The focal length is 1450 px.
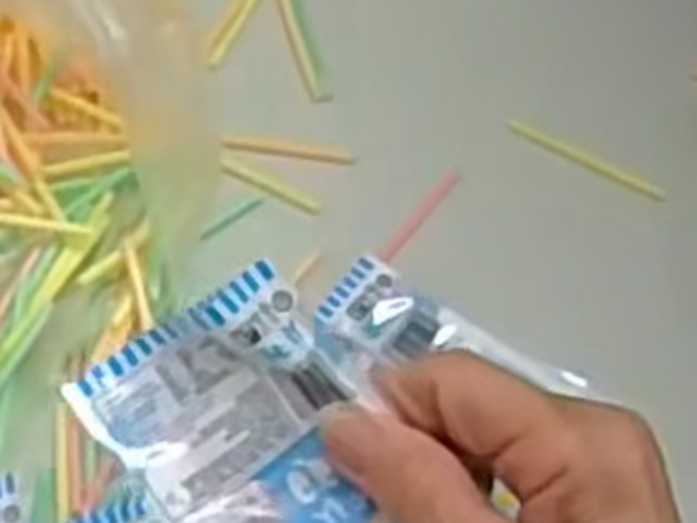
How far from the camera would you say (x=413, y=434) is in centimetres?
34.5

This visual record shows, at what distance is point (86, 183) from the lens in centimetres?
49.7

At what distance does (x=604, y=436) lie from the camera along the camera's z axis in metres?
0.332

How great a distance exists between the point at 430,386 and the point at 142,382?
7.0 cm

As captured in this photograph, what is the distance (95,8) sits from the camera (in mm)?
455

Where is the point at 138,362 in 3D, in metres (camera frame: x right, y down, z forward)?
(-0.051, 0.024, 0.357)

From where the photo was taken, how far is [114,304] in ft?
1.566

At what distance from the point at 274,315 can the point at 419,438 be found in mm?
45

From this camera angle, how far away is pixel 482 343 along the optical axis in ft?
1.518

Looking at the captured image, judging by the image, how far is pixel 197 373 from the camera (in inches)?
14.03

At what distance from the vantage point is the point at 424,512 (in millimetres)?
340

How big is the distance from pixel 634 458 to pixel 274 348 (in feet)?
0.284

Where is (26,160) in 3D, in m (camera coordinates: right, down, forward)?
(-0.111, -0.035, 0.499)

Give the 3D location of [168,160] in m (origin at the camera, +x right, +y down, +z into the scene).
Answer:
(-0.059, -0.033, 0.478)

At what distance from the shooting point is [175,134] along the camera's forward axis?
0.485 metres

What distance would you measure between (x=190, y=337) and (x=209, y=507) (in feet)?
0.133
